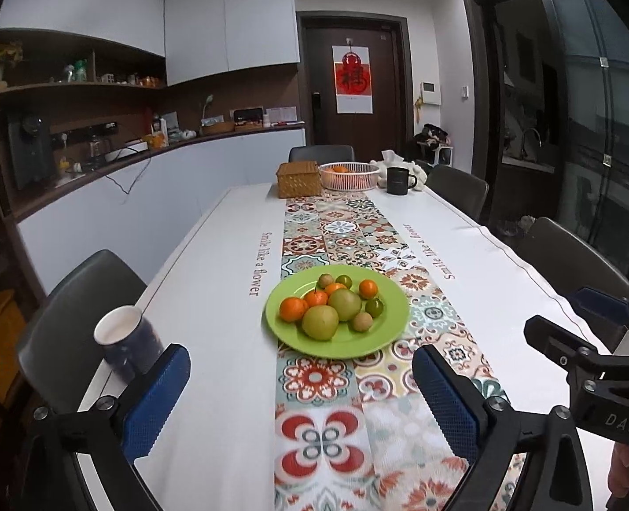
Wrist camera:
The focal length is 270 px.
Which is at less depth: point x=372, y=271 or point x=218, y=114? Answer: Point x=372, y=271
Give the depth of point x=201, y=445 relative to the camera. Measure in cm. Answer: Approx. 22.5 centimeters
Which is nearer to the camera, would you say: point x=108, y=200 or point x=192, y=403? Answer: Point x=192, y=403
